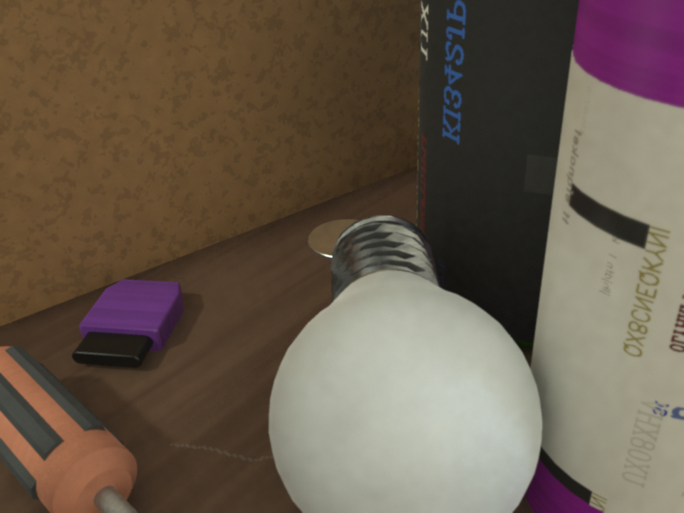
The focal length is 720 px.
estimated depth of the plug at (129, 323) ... 194 millimeters.
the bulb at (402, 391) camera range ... 113 millimeters.
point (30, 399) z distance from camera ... 154 millimeters.
